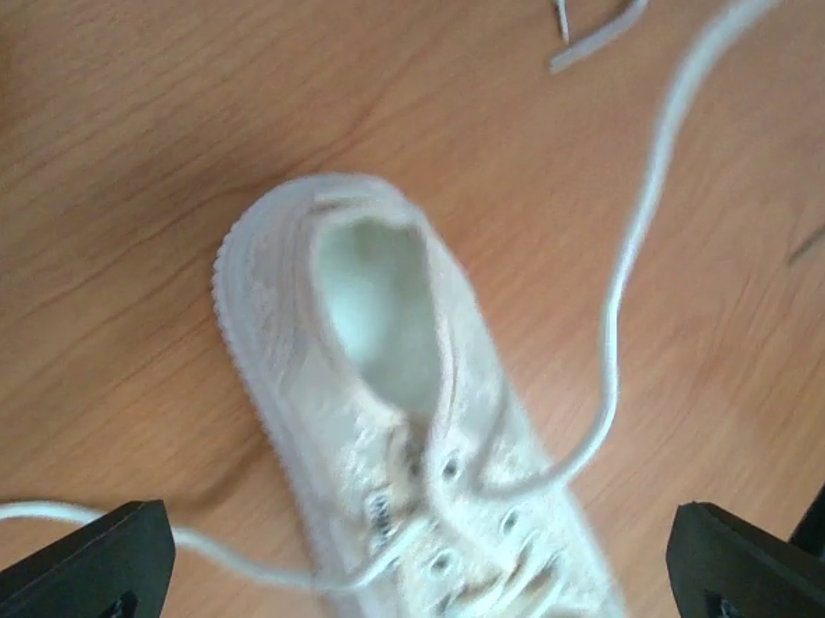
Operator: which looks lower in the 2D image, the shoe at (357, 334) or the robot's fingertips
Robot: The robot's fingertips
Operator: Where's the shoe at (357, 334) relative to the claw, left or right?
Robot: Left
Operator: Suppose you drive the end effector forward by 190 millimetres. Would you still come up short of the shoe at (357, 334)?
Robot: No
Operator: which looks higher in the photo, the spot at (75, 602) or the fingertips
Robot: The fingertips
